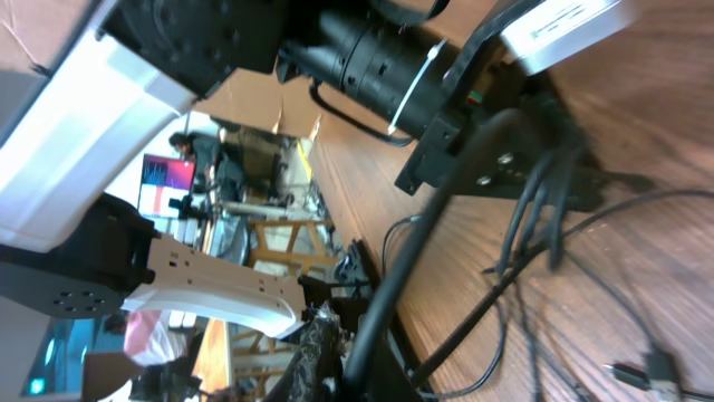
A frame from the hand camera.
Pixel (x=194, y=141) is more remote from the camera than the lit screen at (x=167, y=176) by 662 millimetres.
In camera coordinates, pixel (x=592, y=111) has a depth of 326 millimetres.
The estimated depth of pixel (x=488, y=73) from the camera is 177 millimetres.
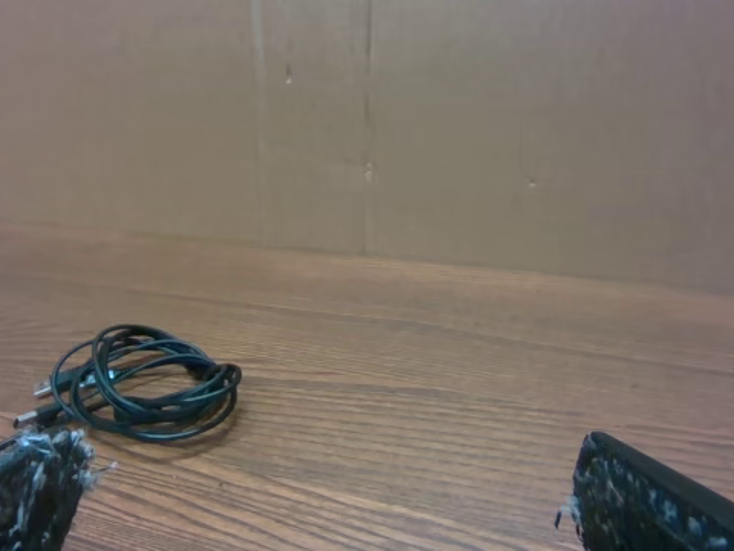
In camera coordinates, pixel (x=552, y=447) has a depth of 350 millimetres.
The estimated depth of pixel (x=695, y=297) from the camera is 556 millimetres.
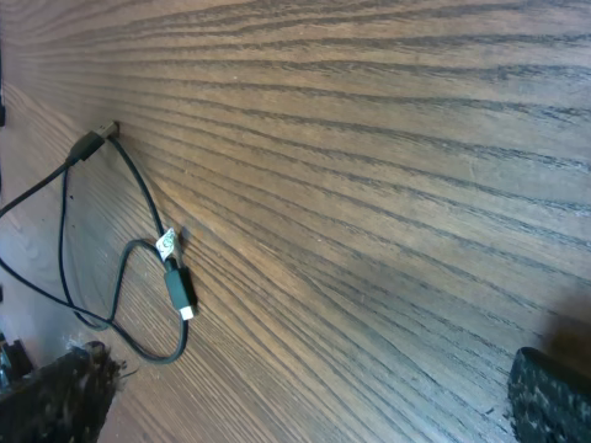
In camera coordinates, the small pale tag at (x=168, y=244) has a depth of 218 millimetres.
The estimated depth of pixel (x=448, y=387) from the camera is 119 millimetres.
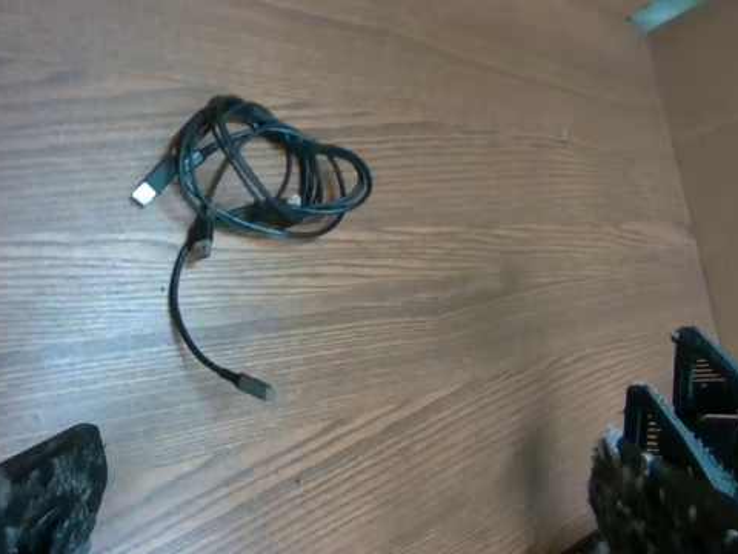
In camera coordinates, pixel (x=714, y=234) has a depth of 888 millimetres.
The estimated depth of pixel (x=206, y=128) from the camera is 374 millimetres.
